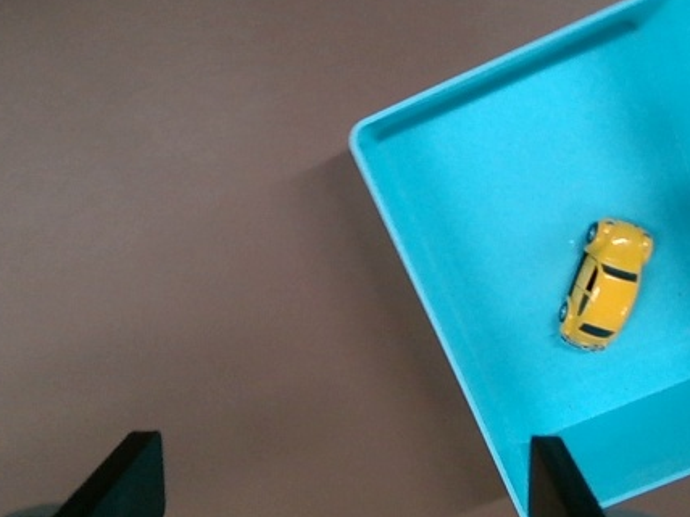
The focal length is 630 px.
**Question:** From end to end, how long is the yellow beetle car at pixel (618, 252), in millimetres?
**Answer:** 106 mm

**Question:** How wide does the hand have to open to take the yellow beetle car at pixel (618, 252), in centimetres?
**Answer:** 4.7 cm

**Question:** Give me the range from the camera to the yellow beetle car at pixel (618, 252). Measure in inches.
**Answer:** 19.4 in

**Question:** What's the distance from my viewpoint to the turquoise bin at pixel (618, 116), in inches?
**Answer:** 19.8 in

